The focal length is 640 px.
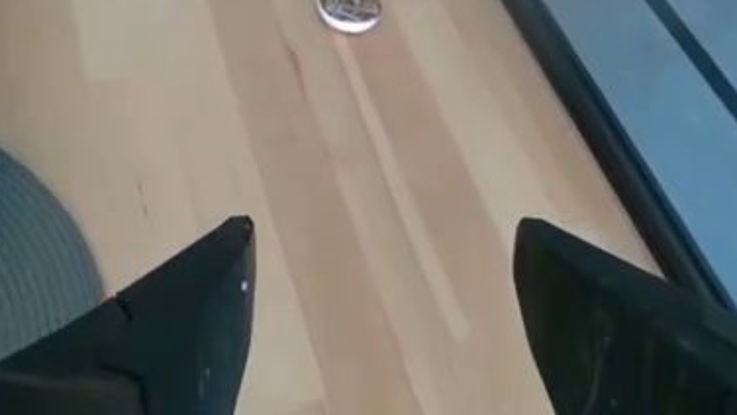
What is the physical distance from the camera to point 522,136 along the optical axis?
0.470 metres

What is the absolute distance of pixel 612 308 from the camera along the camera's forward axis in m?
0.079

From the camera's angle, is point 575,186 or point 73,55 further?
point 575,186

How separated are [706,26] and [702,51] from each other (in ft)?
0.386

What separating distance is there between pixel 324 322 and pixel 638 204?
0.235 meters

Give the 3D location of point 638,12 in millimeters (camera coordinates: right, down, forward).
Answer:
(827, -604, 1975)

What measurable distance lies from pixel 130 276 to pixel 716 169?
68.97 inches

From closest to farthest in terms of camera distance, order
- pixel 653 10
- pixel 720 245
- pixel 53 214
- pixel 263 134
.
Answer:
1. pixel 53 214
2. pixel 263 134
3. pixel 720 245
4. pixel 653 10

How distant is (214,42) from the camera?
44.6 cm

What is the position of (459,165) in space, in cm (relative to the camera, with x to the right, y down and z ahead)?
(6.2, -3.0, 44.5)

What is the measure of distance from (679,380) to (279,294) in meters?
0.317

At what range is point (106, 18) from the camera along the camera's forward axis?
433 millimetres

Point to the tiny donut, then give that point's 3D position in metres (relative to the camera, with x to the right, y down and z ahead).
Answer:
(347, 4), at (-0.016, -0.157, 0.479)

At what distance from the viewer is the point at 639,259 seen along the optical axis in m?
0.443

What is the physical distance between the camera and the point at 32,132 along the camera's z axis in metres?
0.380

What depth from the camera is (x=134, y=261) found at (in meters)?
0.360

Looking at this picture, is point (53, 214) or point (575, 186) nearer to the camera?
point (53, 214)

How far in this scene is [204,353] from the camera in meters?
0.081
